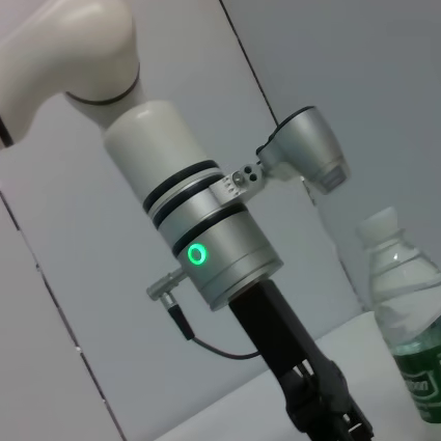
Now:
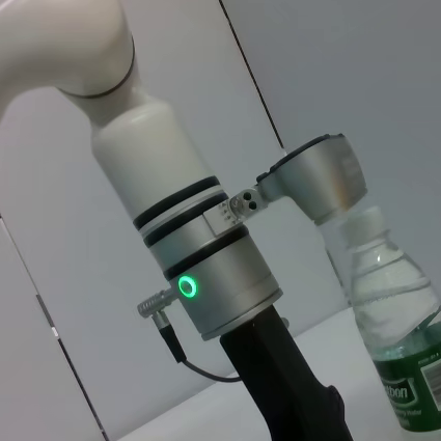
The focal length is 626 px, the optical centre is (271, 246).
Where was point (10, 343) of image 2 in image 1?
[34, 356]
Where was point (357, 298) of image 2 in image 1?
[375, 296]
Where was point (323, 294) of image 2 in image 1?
[337, 299]
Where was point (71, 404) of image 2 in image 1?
[94, 414]
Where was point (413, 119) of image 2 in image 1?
[421, 124]
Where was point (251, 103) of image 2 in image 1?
[260, 114]
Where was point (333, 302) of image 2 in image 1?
[348, 310]
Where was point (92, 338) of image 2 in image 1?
[113, 349]
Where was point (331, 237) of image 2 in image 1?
[345, 240]
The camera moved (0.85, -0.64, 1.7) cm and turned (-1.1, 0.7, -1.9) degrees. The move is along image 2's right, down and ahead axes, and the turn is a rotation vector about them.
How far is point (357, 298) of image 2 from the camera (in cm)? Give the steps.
Same point in image 1: (375, 296)
Lens distortion: small
With the camera's turn undone = (375, 296) rotated by (1.1, -0.7, 1.9) degrees = (366, 287)
Parallax in y = 287 - 298 = -11 px
Pixels from centre = 287 - 246 = 41 px
Depth = (focal length * move down - pixels from centre * move ahead) / parallax = (626 * (-0.64) - 41 * 1.7) / (-11) = (-400.64 - 69.7) / (-11) = -470.34 / (-11) = 42.8 cm
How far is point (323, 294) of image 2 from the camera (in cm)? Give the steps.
Same point in image 1: (337, 299)
Lens distortion: small
With the camera's turn undone = (337, 299) rotated by (1.1, -0.7, 1.9) degrees = (328, 289)
Parallax in x = 328 - 323 = 5 px, too small to triangulate
Estimated depth: about 95.1 cm
